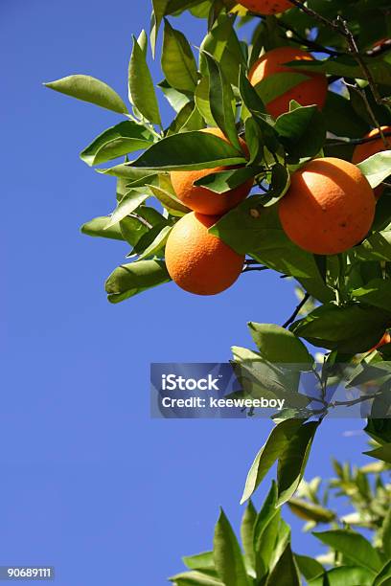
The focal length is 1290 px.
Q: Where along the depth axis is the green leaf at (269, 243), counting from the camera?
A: Around 102 centimeters.
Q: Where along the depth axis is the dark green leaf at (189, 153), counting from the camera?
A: Around 95 centimeters.
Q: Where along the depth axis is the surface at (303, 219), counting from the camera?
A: Around 94 centimeters.
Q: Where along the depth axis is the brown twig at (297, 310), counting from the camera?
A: Around 120 centimeters.
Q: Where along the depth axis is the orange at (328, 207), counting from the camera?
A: Around 93 centimeters.
